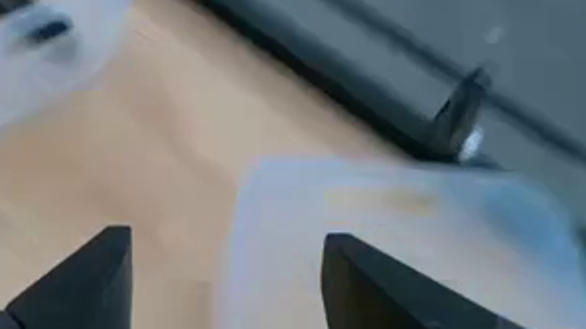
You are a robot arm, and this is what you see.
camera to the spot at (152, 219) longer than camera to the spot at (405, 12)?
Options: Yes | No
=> No
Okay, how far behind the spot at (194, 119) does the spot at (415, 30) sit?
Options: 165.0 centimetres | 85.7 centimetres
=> 165.0 centimetres
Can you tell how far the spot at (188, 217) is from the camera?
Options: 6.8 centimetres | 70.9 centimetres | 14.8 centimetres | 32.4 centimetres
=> 32.4 centimetres
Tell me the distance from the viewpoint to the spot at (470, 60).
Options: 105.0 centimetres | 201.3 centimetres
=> 201.3 centimetres
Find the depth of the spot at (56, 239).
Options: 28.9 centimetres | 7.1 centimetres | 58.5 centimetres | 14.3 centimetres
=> 28.9 centimetres
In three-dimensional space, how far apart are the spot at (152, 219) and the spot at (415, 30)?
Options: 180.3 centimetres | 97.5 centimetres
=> 180.3 centimetres
